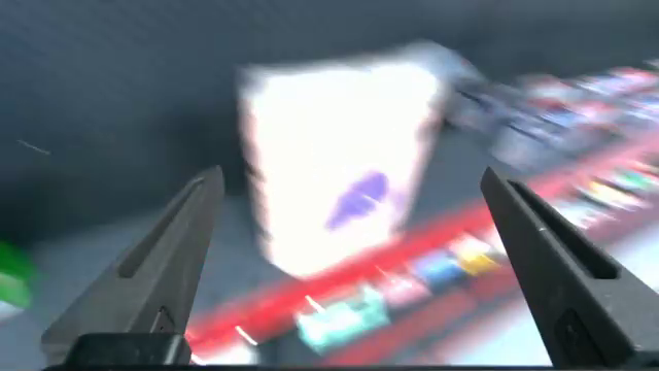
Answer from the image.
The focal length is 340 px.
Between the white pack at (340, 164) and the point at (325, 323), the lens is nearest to the white pack at (340, 164).
